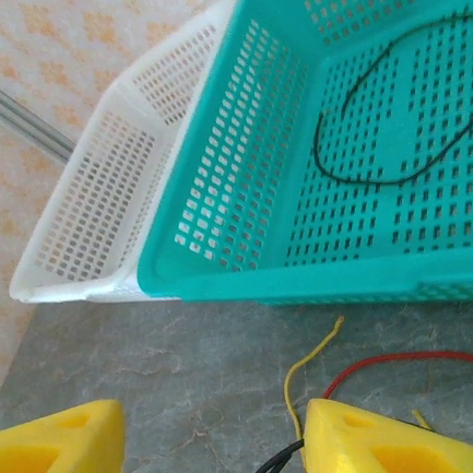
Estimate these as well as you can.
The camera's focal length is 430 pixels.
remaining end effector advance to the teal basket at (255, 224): 27.2 cm
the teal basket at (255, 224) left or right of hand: right
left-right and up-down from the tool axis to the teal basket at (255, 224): right by 3.4 cm, then down by 6.1 cm
